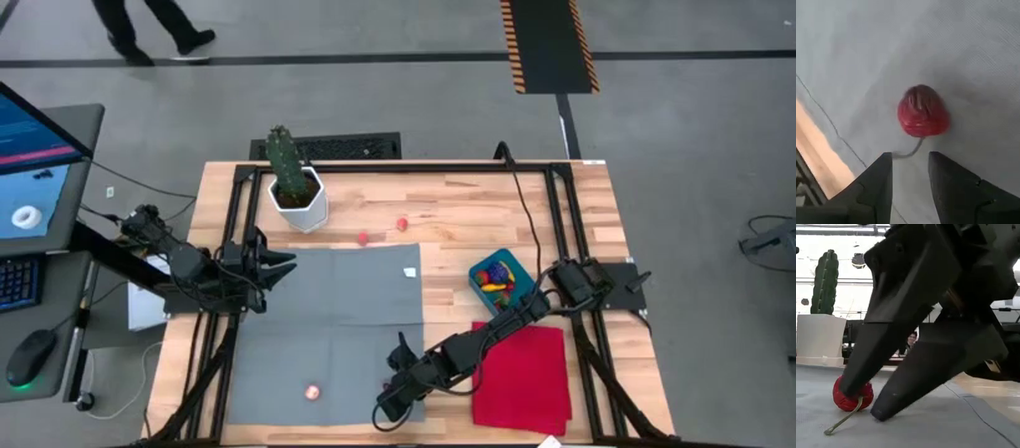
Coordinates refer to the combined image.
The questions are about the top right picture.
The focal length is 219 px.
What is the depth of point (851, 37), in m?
0.130
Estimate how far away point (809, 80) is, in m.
0.162
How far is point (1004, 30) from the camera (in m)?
0.084
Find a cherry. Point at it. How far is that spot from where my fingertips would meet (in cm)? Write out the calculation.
Where the fingertips would meet: at (911, 159), depth ≈ 10.9 cm
Cherry: at (922, 110), depth ≈ 9.4 cm
Forward = object depth − fingertip depth = 9.4 − 10.9 = -1.5 cm
Right of the fingertips ≈ 0.3 cm
Down from the fingertips ≈ -2.4 cm
Total distance = √(forward² + right² + down²) = √((-1.5)² + 0.3² + (-2.4)²) = 2.8 cm
